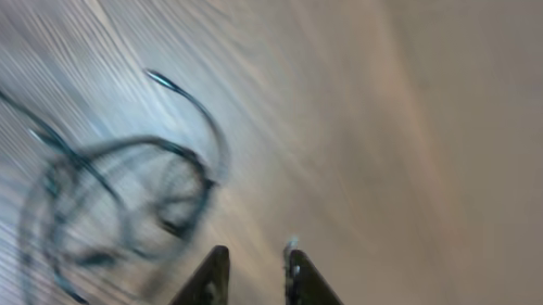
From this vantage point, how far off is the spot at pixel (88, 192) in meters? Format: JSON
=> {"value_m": 0.373}
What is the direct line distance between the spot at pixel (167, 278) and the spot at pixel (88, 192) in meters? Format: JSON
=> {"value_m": 0.144}
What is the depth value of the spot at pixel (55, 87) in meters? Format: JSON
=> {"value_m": 0.342}
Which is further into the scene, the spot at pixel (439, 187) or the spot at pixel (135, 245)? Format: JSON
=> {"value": "spot at pixel (439, 187)"}
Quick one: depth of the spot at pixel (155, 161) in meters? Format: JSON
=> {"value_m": 0.405}
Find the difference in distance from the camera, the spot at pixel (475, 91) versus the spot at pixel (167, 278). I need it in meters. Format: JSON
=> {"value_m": 0.115}
